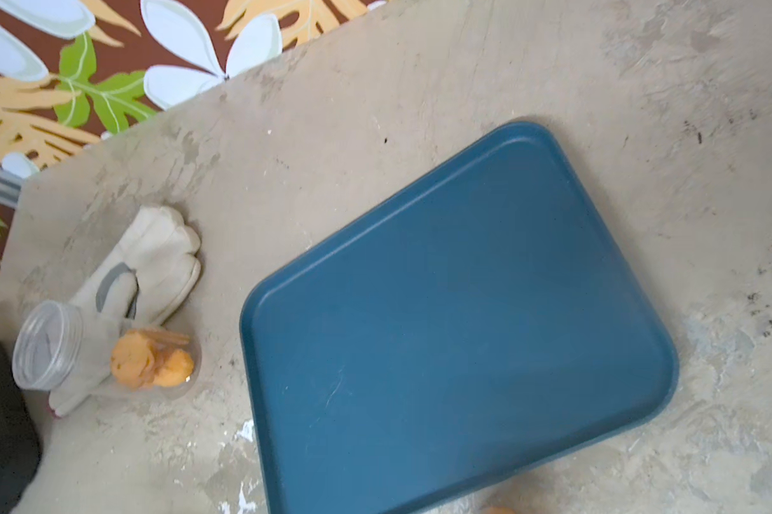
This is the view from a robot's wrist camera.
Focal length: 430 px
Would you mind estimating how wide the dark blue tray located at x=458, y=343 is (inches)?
8.7 inches
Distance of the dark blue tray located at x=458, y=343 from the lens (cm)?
31.1 centimetres
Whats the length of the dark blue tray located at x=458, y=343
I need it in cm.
31.0 centimetres
